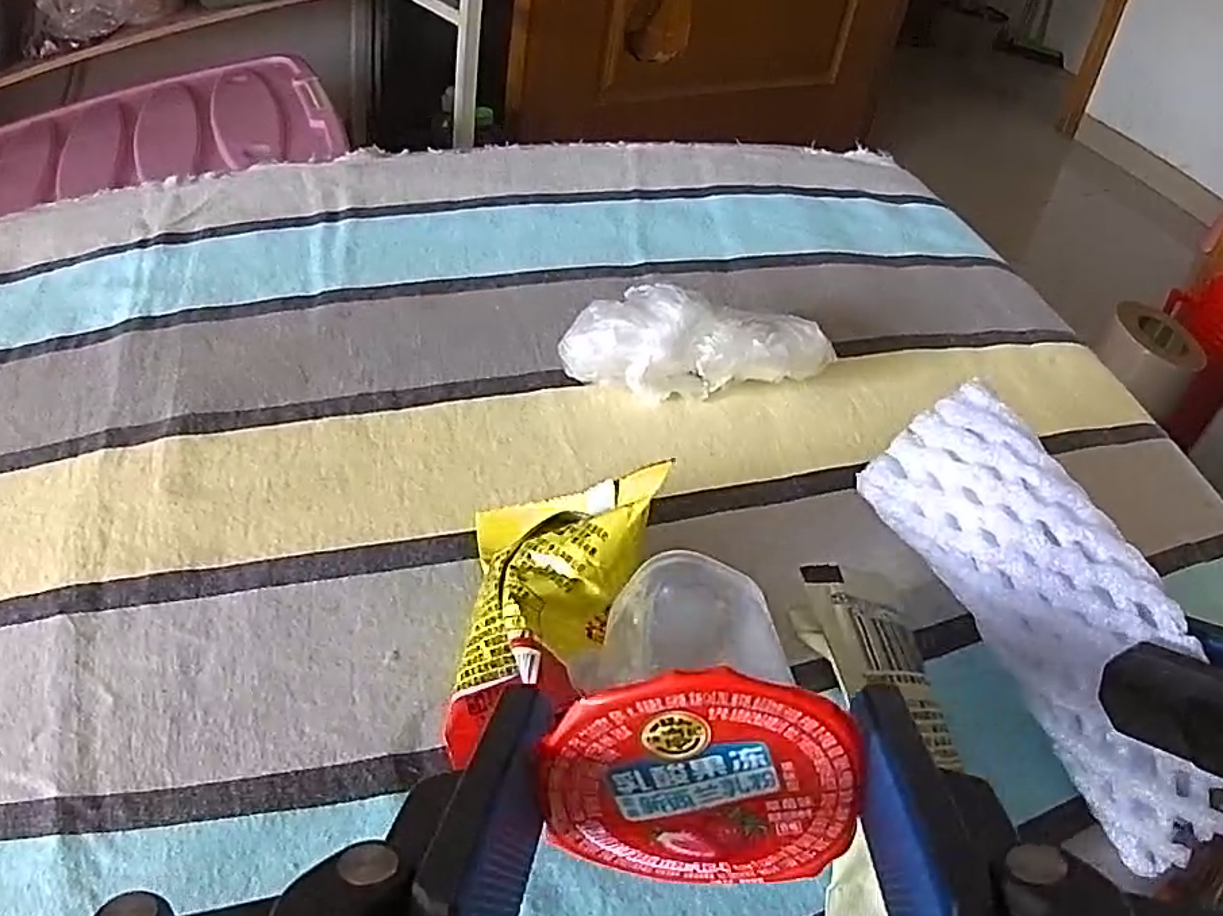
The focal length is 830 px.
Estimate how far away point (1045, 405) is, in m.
0.261
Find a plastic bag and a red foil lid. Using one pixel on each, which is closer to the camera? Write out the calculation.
Plastic bag: pixel (665, 339), depth ≈ 21.0 cm
Red foil lid: pixel (696, 778), depth ≈ 10.7 cm
Comparison: 10.7 < 21.0
Closer to the camera: red foil lid
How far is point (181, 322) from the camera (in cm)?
21.2
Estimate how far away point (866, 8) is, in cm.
128.9
